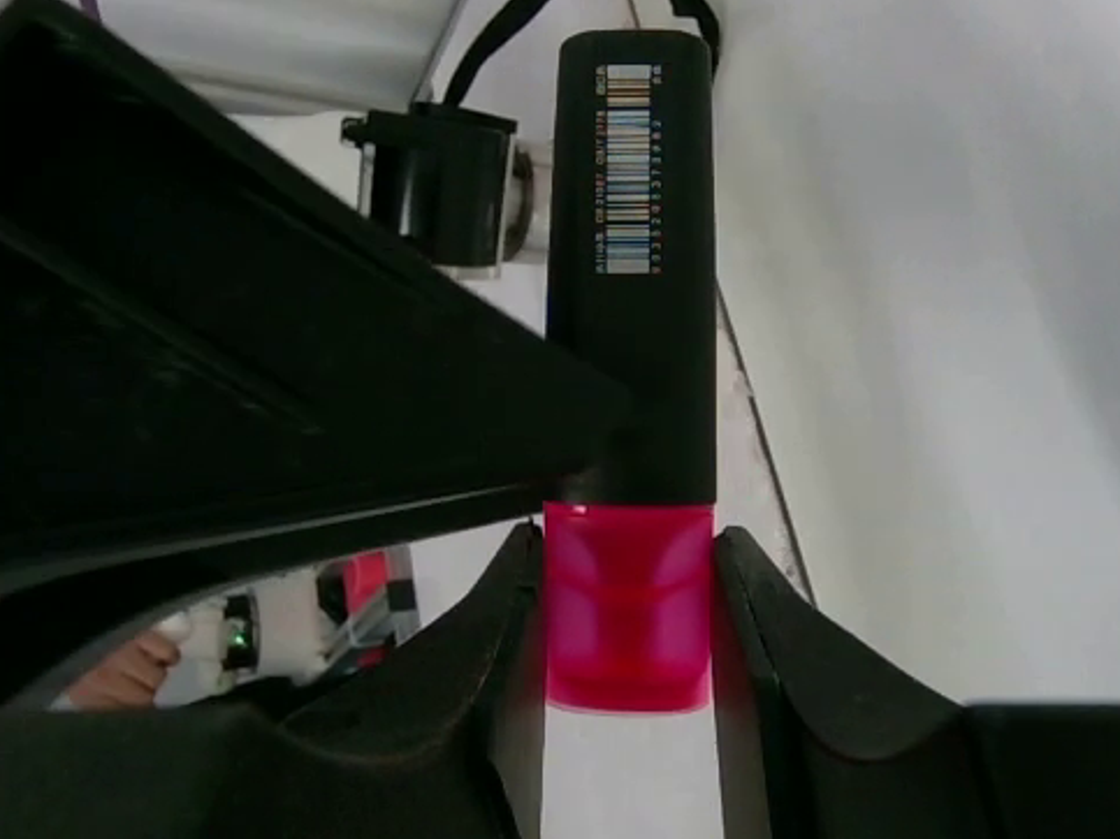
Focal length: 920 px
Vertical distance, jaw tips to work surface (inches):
8.1
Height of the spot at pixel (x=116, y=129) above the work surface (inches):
11.0
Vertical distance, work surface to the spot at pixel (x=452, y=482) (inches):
9.6
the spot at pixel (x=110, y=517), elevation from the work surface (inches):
11.1
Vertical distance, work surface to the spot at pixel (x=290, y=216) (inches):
10.3
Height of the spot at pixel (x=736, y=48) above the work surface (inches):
0.0
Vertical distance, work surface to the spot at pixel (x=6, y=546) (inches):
11.4
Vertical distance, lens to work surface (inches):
11.3
